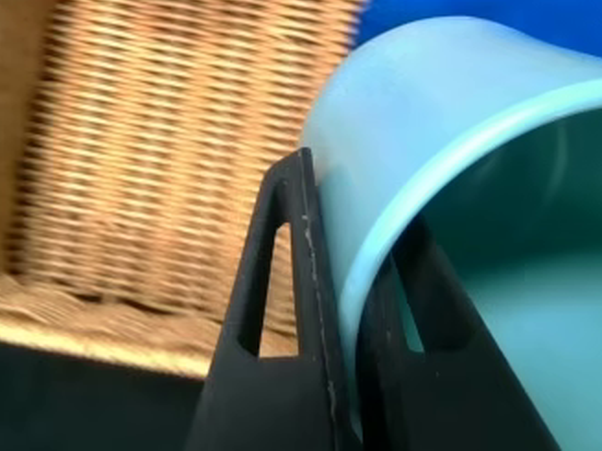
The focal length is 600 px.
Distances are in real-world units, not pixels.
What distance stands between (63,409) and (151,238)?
8.7 centimetres

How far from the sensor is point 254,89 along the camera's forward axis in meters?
0.278

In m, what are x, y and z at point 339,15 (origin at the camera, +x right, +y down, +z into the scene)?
(0.018, -0.100, 0.280)

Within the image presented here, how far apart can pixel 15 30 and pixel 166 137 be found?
7.8 cm

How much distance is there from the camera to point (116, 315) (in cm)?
24.5

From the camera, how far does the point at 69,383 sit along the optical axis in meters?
0.271

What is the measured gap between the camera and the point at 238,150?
278 mm

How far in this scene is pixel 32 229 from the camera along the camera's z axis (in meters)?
0.269

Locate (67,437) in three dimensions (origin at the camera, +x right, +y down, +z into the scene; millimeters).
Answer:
(-106, 96, 270)

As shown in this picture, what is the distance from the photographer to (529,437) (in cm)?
6.9

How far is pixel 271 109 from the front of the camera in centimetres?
27.8

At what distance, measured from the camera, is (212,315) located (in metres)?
0.275

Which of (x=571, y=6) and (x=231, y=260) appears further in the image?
(x=231, y=260)

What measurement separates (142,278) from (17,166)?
76mm

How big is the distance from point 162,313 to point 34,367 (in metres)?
0.065

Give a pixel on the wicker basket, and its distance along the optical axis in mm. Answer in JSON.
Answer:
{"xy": [107, 212], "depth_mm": 273}

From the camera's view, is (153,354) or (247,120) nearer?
(153,354)
